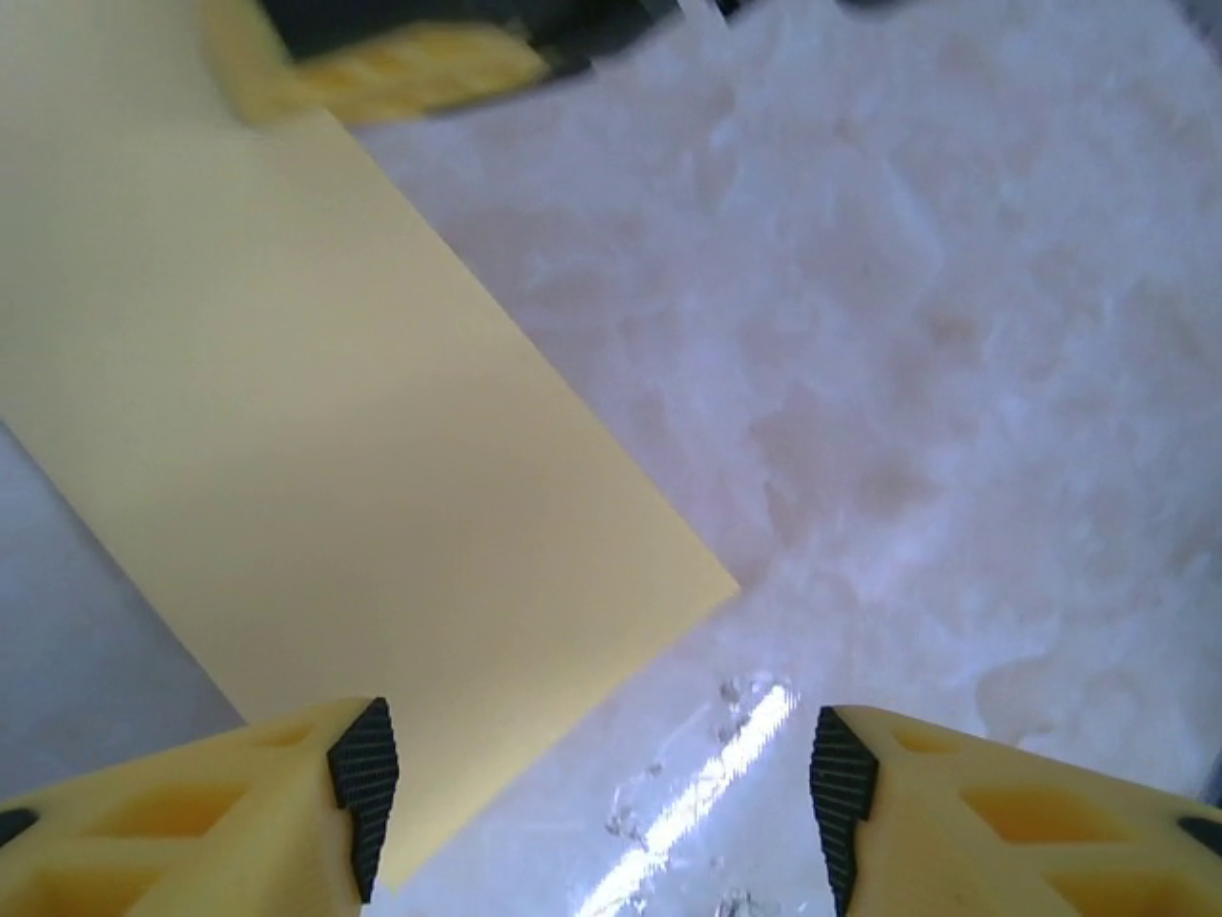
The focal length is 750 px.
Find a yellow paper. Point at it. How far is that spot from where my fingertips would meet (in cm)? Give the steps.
Where the fingertips would meet: pixel (604, 739), depth ~ 9.4 cm
Yellow paper: pixel (337, 469), depth ~ 18.6 cm
Ahead = object depth - fingertip depth = 18.6 - 9.4 = 9.2 cm
Right of the fingertips ~ -6.6 cm
Down from the fingertips ~ -3.3 cm
Distance = sqrt(ahead**2 + right**2 + down**2) = sqrt(9.2**2 + (-6.6)**2 + (-3.3)**2) = 11.8 cm
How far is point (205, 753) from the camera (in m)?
0.07
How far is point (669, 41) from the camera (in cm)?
25.8
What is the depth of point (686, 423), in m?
0.22
